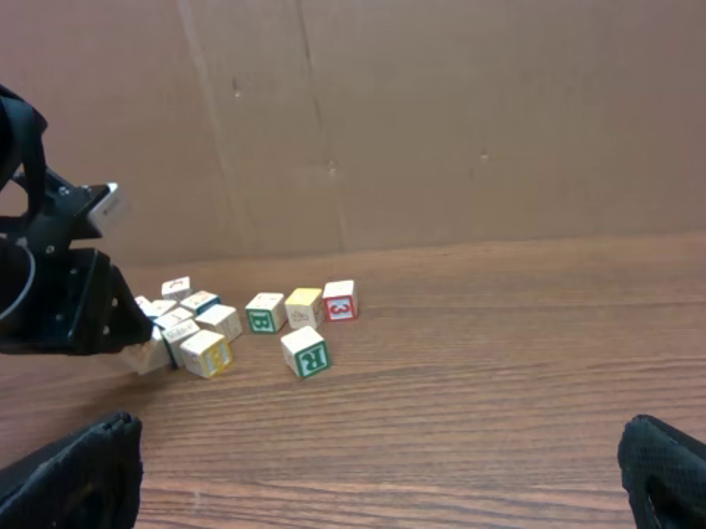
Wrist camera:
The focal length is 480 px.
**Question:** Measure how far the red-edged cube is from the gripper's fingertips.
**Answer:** 15.4 in.

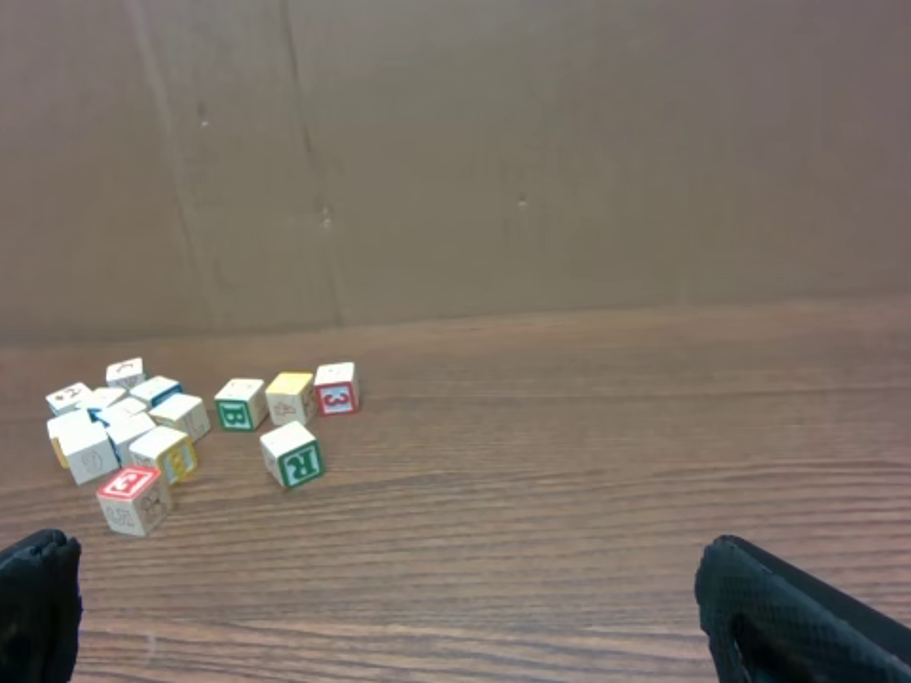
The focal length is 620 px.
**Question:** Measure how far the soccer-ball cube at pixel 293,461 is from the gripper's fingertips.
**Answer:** 12.8 in.

